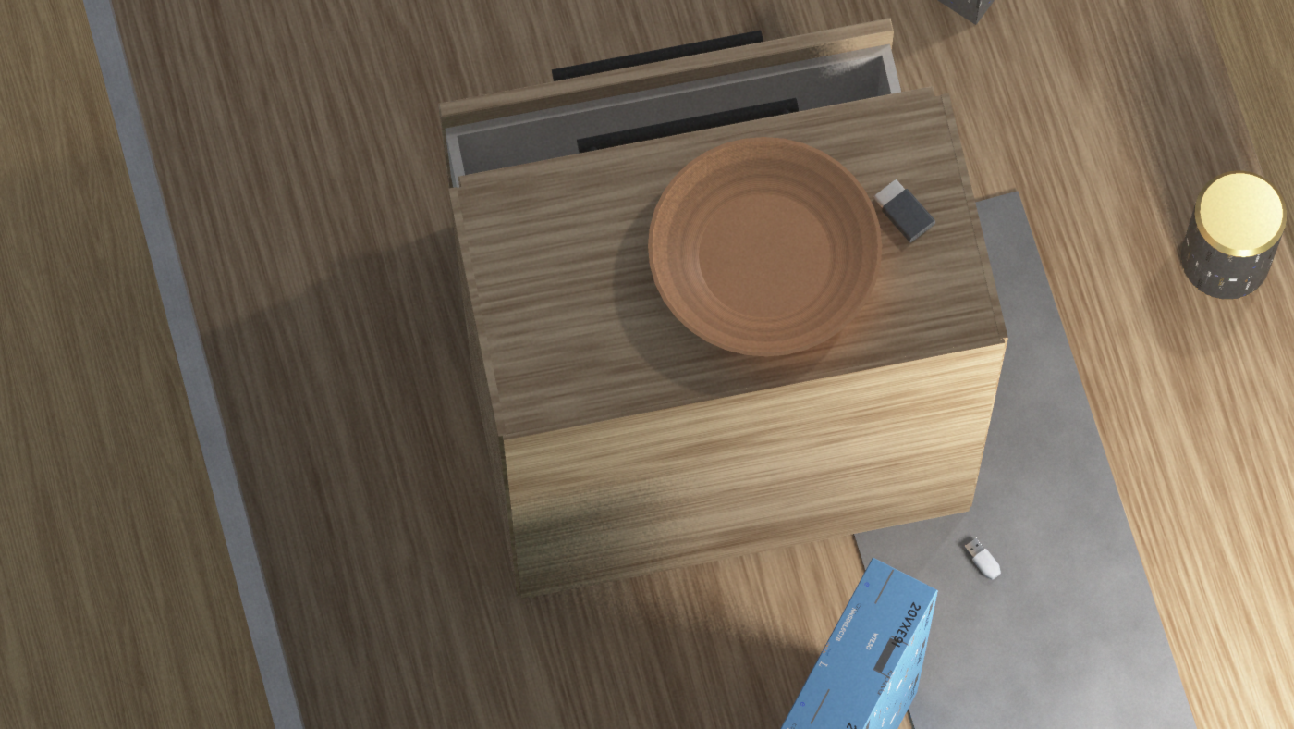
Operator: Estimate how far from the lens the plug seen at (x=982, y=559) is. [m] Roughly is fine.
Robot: 3.6 m
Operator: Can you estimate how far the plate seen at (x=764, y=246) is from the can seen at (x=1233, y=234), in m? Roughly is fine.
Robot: 0.5 m
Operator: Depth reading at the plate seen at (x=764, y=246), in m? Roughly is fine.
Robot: 3.2 m
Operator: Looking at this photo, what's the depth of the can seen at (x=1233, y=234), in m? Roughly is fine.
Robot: 3.6 m
